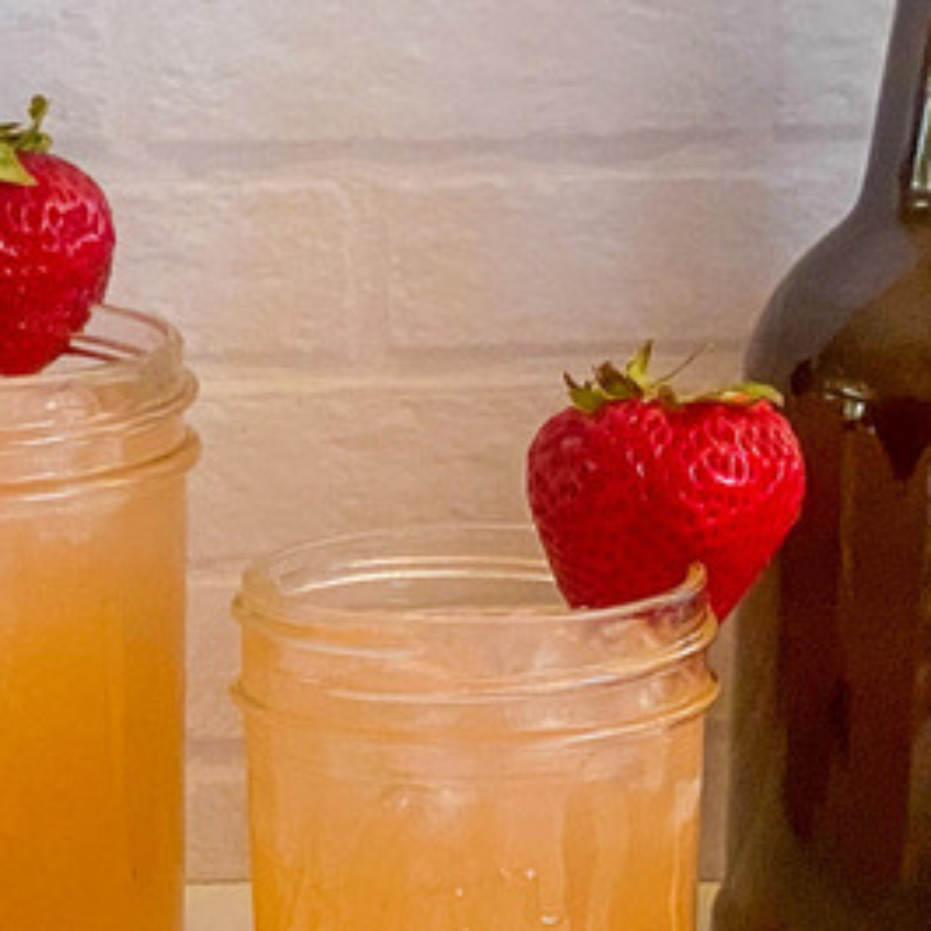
How long would a straight line from the green strawberry leaf seen at <656, 386> to point <78, 785> be in cm? 12.4 cm
In this picture, how far from the camera is the green strawberry leaf seen at <656, 386> in cm? 63.4 cm
What's the distance to point <183, 8> from the camera position in cm? 75.9 cm
